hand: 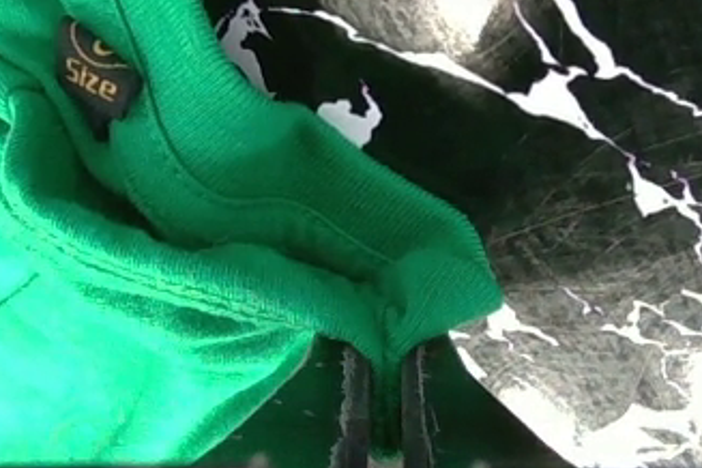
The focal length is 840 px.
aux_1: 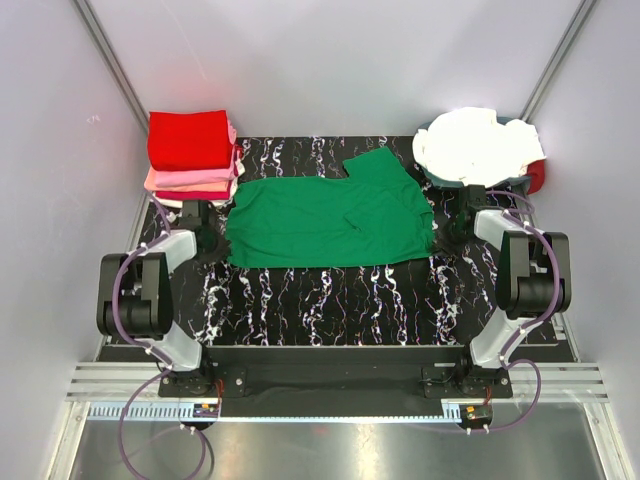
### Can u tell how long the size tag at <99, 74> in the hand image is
0.6 inches

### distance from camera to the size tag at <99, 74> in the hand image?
5.0 inches

